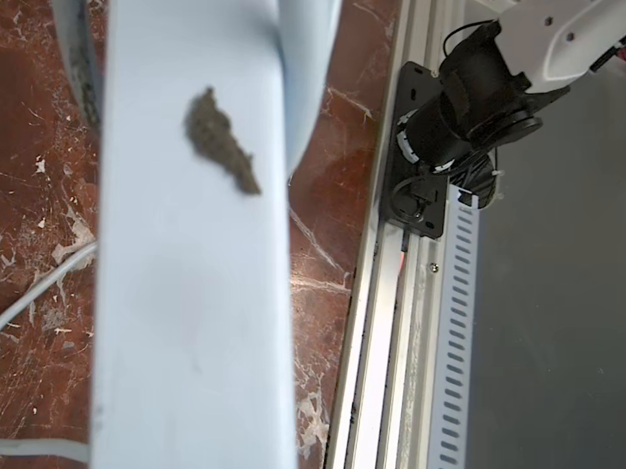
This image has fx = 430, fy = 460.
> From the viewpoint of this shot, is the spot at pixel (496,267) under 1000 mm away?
yes
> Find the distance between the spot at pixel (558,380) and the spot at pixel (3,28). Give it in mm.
649
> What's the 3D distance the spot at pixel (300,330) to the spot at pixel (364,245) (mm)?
113
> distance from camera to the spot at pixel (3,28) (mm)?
351
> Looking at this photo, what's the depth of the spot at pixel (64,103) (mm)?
359
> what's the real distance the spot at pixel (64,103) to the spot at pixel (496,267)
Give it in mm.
479
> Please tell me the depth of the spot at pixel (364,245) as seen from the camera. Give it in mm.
472
